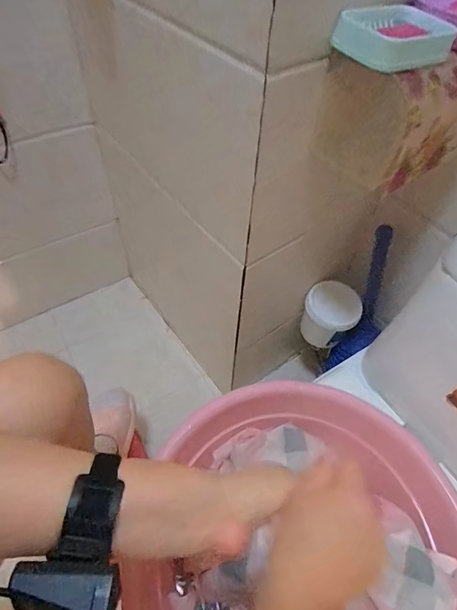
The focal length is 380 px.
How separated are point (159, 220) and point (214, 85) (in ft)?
2.348

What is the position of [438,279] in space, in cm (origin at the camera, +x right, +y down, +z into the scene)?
(35.5, -4.3, 64.5)

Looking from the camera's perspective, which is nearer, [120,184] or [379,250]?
[379,250]

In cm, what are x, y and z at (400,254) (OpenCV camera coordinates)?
(36.1, -10.5, 79.8)

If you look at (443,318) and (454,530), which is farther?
(443,318)

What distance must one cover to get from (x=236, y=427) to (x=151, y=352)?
70.1 cm

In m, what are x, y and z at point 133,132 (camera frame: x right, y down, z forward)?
(-0.239, -0.434, 0.954)

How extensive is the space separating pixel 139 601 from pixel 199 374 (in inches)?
28.71

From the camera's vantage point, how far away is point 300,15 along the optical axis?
0.416 m

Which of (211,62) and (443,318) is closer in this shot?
(211,62)

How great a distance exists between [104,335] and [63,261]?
0.842ft

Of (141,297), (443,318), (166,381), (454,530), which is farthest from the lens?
(141,297)

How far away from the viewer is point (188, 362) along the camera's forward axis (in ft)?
3.729

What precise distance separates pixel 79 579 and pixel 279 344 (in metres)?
0.787

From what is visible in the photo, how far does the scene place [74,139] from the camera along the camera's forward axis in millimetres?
919

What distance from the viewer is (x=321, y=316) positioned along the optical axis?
859 mm

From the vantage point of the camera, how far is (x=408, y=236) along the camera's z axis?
0.769 meters

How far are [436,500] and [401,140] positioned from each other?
41.9 centimetres

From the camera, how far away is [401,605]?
372 millimetres

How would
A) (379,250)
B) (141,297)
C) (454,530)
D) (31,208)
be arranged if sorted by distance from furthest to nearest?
1. (141,297)
2. (31,208)
3. (379,250)
4. (454,530)

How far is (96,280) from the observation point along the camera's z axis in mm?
1262

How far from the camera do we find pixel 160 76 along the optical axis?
78.1 cm

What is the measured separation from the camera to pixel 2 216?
0.978 m
